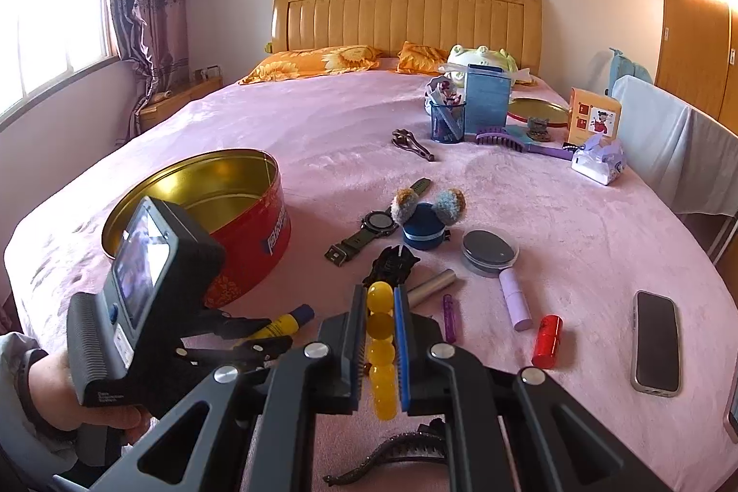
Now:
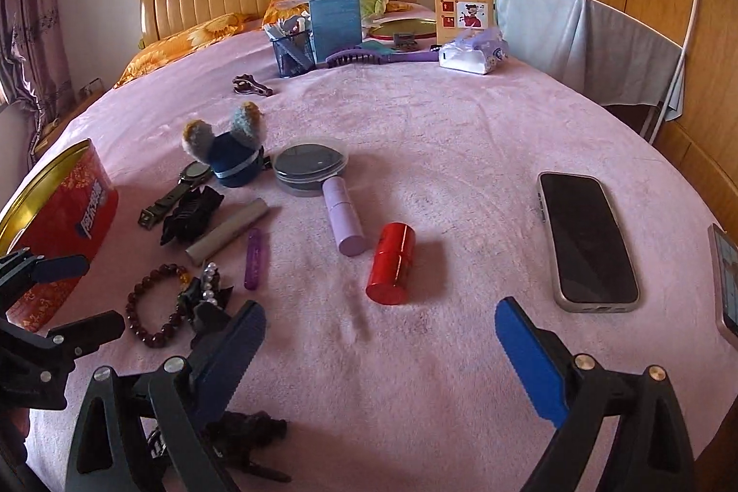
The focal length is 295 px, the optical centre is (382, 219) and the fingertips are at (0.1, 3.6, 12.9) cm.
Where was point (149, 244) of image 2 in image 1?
[343, 280]
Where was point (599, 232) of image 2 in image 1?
[665, 341]
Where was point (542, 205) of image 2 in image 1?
[635, 316]
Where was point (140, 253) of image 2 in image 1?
[334, 286]
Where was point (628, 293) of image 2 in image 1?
[672, 385]
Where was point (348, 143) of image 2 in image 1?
[510, 235]
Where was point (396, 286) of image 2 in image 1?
[551, 358]
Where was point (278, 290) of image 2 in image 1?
[473, 347]
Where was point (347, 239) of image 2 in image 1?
[522, 321]
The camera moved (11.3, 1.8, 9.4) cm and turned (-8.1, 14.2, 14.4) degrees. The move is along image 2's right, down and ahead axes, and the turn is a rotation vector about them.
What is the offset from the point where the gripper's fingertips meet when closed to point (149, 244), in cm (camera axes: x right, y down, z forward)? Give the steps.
Same point in image 1: (343, 280)
Lens distortion: too large to triangulate
Depth: about 21.7 cm
Right of the camera: about -22.3 cm
Down from the camera: about 2.4 cm
From the fingertips = (right, down, depth) - fingertips = (-22.3, 2.4, 21.7) - (0.1, 3.6, 12.9) = (-22.4, -1.2, 8.8) cm
Between the fingers? no
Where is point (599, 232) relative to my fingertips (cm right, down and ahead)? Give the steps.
Same point in image 1: (665, 341)
Lens distortion: too large to triangulate
Depth: about 19.8 cm
Right of the camera: about 18.1 cm
Down from the camera: about 1.1 cm
From the fingertips = (right, down, depth) - fingertips = (18.1, 1.1, 19.8) - (0.1, 3.6, 12.9) = (18.0, -2.5, 6.9) cm
Between the fingers? no
